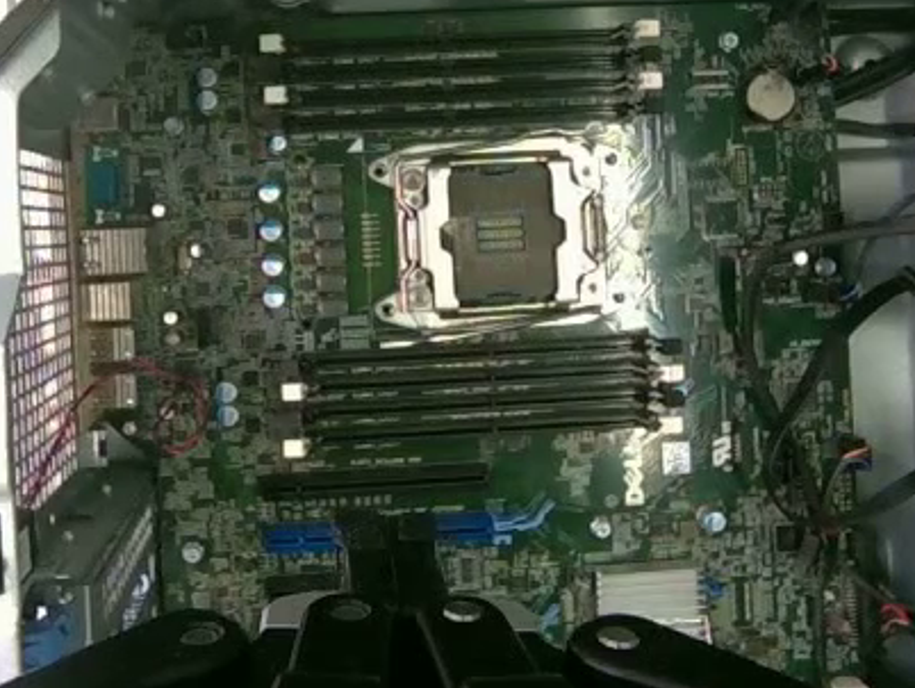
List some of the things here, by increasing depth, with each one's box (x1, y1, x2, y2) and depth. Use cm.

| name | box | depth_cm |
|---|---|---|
| green computer motherboard | [73, 2, 858, 679] | 35.9 |
| thin red wire | [881, 601, 910, 631] | 35.9 |
| silver CPU socket | [369, 134, 628, 330] | 36.0 |

